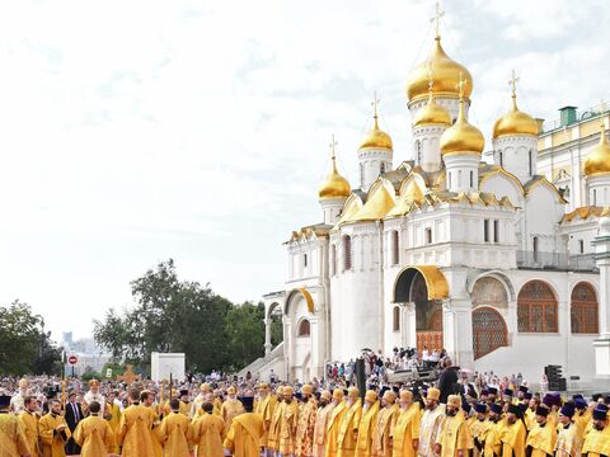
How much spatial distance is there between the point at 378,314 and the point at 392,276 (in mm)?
1952

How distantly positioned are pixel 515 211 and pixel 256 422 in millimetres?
25455

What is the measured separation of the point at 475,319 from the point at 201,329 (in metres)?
21.8

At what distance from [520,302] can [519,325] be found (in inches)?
34.8

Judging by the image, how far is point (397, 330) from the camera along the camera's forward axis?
38.5m

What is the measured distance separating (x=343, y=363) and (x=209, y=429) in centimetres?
2594

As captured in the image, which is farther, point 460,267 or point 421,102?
point 421,102

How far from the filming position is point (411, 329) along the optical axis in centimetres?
3730

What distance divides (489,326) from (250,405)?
928 inches

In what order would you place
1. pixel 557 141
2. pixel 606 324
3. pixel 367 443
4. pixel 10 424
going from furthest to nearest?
pixel 557 141 > pixel 606 324 > pixel 367 443 > pixel 10 424

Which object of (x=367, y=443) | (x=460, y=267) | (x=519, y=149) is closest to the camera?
(x=367, y=443)

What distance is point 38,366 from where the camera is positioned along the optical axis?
5759 cm

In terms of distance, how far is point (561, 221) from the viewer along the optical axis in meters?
41.7

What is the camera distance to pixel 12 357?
156 feet

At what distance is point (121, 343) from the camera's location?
178 ft

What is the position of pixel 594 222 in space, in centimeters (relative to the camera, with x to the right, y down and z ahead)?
(1205, -24, 3996)

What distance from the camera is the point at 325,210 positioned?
4628 centimetres

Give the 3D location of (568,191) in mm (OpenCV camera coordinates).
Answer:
(14372, -2045, 52293)

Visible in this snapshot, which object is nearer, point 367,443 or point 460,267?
point 367,443

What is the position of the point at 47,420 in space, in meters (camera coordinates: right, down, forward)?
(-3.79, 2.84, 14.42)

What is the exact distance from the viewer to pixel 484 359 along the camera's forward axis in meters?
35.2

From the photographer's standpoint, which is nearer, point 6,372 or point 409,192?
point 409,192

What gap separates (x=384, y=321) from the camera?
3940cm
